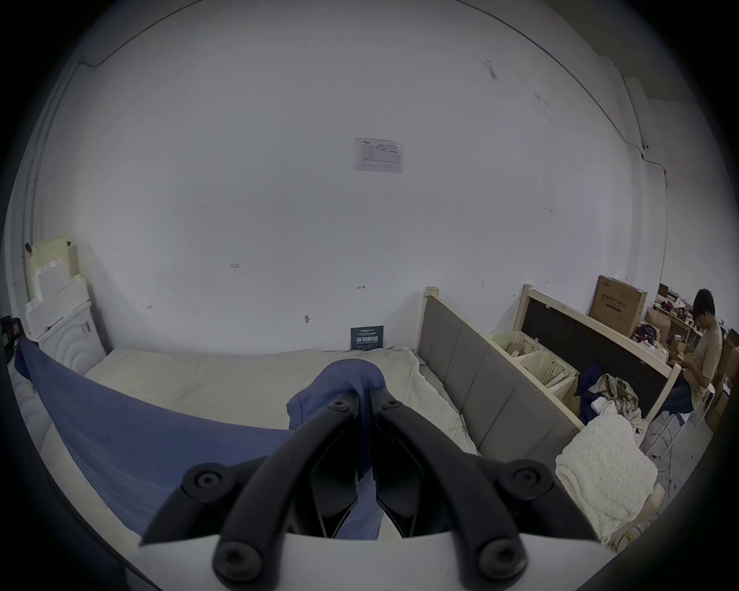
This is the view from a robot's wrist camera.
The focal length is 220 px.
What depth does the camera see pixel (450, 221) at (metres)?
About 1.037 m.
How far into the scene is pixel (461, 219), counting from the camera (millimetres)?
About 1045 mm.
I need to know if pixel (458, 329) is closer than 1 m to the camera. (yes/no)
Yes.
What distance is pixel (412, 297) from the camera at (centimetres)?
About 113.5 cm.
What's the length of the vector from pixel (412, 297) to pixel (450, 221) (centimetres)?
About 44.5 cm.
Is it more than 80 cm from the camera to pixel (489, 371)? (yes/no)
No.
